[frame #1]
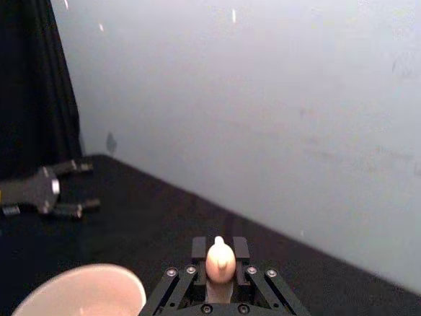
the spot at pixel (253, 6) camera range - 42 cm
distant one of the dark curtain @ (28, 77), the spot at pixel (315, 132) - the dark curtain @ (28, 77)
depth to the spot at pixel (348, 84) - 37 cm
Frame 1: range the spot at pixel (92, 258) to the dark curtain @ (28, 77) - 72 cm
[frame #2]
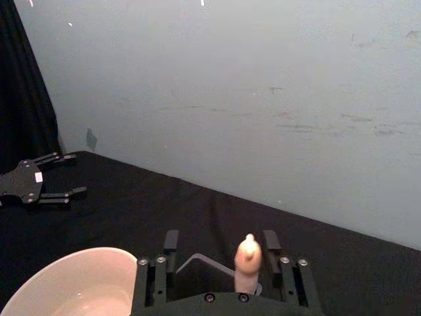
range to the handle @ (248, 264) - 17 cm
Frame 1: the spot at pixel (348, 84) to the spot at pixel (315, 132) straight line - 8 cm
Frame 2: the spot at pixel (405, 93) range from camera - 32 cm
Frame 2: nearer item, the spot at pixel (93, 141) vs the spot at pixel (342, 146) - the spot at pixel (342, 146)
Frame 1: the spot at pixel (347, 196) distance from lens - 41 cm
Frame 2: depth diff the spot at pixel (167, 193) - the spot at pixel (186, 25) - 10 cm
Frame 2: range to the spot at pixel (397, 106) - 33 cm
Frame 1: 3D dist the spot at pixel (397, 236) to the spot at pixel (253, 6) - 38 cm
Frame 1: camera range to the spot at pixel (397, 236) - 38 cm
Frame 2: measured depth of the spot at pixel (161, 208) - 51 cm
